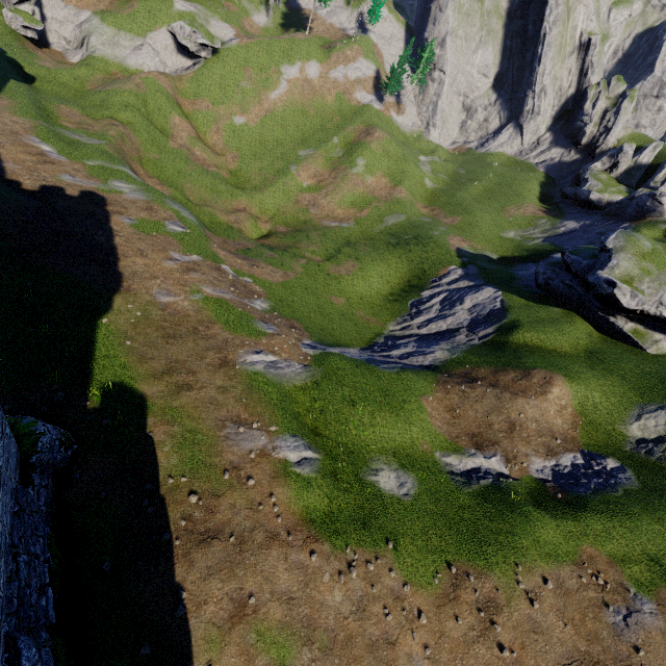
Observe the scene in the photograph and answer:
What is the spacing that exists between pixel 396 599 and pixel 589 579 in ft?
29.4

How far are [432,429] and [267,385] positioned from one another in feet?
34.6

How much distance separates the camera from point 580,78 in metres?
61.1

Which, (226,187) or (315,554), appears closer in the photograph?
(315,554)

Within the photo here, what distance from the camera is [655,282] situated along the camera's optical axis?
26.2 metres

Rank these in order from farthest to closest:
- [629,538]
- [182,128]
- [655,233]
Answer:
[182,128], [655,233], [629,538]

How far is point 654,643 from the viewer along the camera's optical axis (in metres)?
13.2

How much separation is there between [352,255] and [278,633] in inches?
1448

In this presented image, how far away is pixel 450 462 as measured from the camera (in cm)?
1931

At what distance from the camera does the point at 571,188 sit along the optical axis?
181 ft

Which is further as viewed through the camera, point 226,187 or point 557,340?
point 226,187

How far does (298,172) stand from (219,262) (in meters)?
29.7

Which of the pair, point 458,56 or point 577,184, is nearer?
point 577,184

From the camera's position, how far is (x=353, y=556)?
13.6 metres

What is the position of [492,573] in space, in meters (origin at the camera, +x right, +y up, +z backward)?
(6.85, -10.33, -14.28)

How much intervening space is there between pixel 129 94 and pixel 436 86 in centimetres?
5452

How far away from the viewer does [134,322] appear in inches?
782

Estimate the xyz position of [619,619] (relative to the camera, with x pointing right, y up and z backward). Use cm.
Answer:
(1177, -1177, -1367)

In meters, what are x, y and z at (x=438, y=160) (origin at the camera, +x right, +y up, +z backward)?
(20.48, 33.39, -64.56)

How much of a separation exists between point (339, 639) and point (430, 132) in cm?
7819

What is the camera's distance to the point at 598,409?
75.6 ft

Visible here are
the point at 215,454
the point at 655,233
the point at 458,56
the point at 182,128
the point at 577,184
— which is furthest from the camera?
the point at 458,56

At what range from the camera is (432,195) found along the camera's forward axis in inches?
2277
